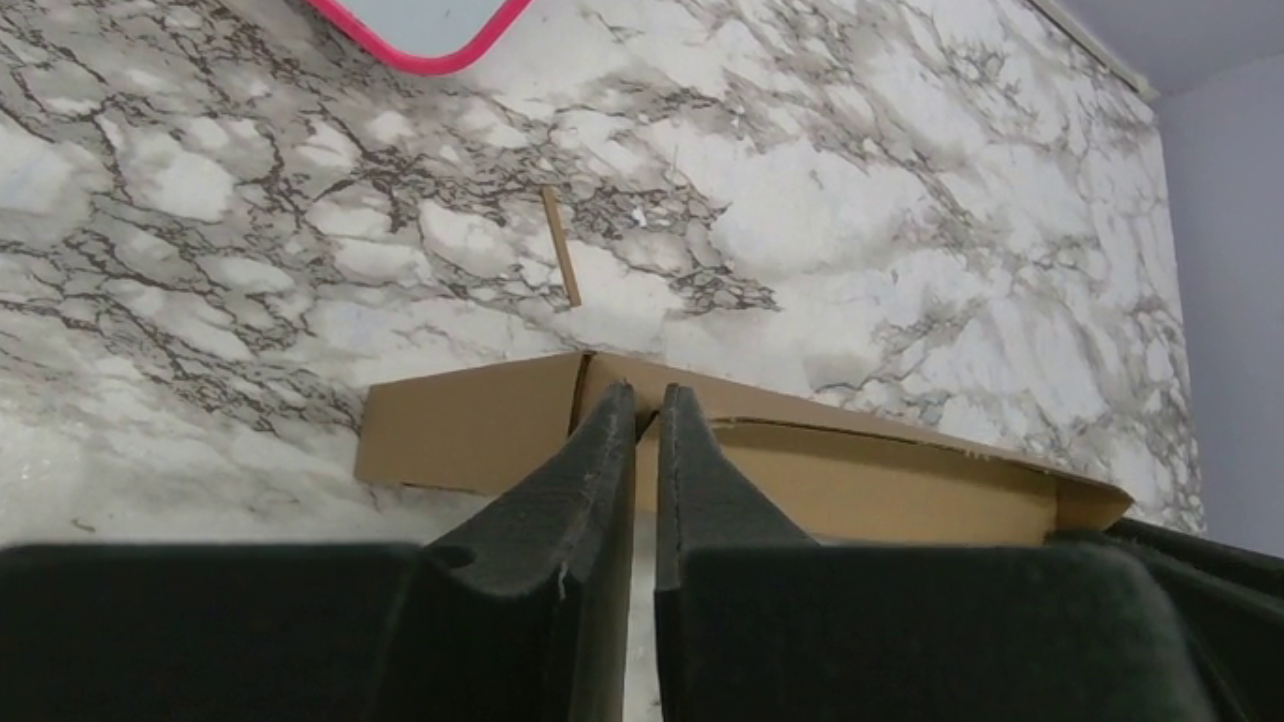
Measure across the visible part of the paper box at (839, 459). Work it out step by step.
Actual span ~ 25.9 cm
Edge pixels: (368, 403), (1126, 494)
Span in the image = sqrt((1126 - 368)**2 + (494 - 403)**2) = 763 px
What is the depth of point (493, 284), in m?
0.31
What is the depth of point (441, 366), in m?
0.29
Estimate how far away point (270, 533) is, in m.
0.24
